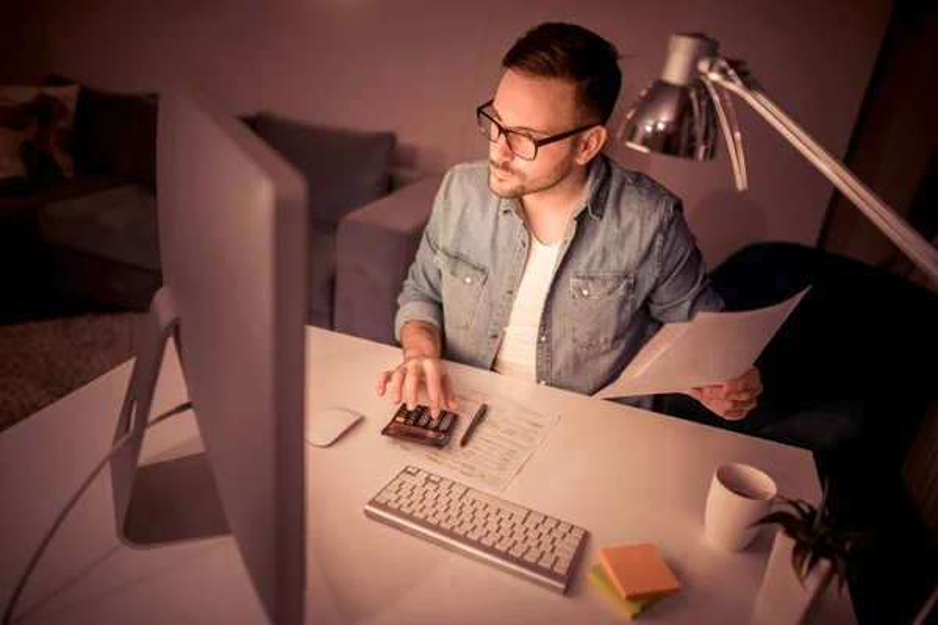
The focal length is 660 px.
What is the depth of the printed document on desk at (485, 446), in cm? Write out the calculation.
Opposite edges: (390, 443), (557, 418)
Real span ~ 26.9 cm
Span in the image = sqrt((557 - 390)**2 + (443 - 418)**2) = 169 px
Depth = focal length * real span / span in the image = 660 * 26.9 / 169 = 105.1 cm
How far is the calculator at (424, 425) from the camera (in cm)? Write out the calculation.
Opposite edges: (391, 418), (453, 431)
Real span ~ 10.0 cm
Span in the image = sqrt((453 - 391)**2 + (431 - 418)**2) = 63 px
Depth = focal length * real span / span in the image = 660 * 10.0 / 63 = 104.8 cm
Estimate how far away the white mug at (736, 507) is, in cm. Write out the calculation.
Opposite edges: (738, 462), (738, 552)
Real span ~ 11.9 cm
Span in the image = 552 - 462 = 90 px
Depth = focal length * real span / span in the image = 660 * 11.9 / 90 = 87.3 cm
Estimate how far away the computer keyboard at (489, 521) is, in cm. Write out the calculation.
Opposite edges: (384, 486), (577, 563)
Real span ~ 27.1 cm
Span in the image = sqrt((577 - 384)**2 + (563 - 486)**2) = 208 px
Depth = focal length * real span / span in the image = 660 * 27.1 / 208 = 86.0 cm
